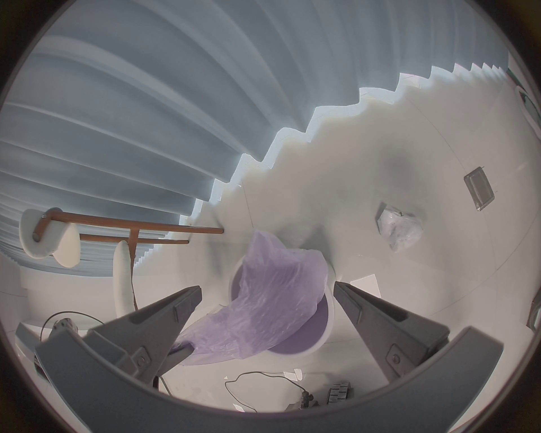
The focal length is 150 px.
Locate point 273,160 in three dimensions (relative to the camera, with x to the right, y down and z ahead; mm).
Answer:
(14, -231, 571)

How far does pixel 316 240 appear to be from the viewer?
1.449 ft

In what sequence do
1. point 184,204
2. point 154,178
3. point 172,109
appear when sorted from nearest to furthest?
point 172,109, point 154,178, point 184,204

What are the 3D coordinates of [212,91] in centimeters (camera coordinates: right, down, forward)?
(-15.0, -32.8, 29.3)

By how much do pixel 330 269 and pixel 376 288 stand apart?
0.144m

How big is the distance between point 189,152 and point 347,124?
0.562 m

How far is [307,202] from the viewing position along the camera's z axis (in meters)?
0.474

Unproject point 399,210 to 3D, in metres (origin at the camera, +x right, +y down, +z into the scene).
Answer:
(0.360, -0.019, 0.321)

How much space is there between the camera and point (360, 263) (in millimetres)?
362

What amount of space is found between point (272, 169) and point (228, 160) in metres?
0.197

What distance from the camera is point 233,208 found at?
0.647 m

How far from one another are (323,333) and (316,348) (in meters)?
0.034

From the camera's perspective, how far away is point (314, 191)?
1.528ft

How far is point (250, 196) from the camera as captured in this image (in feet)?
1.986

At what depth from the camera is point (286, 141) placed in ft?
1.808

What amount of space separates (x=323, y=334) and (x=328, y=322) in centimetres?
2.9

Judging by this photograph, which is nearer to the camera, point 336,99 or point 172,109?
point 172,109

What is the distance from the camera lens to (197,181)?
625 millimetres

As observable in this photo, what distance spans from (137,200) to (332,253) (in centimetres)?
84.7

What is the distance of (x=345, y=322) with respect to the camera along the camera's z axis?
0.351 meters

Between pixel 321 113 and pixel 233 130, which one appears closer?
pixel 233 130

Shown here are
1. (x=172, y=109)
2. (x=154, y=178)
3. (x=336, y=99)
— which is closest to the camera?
(x=172, y=109)
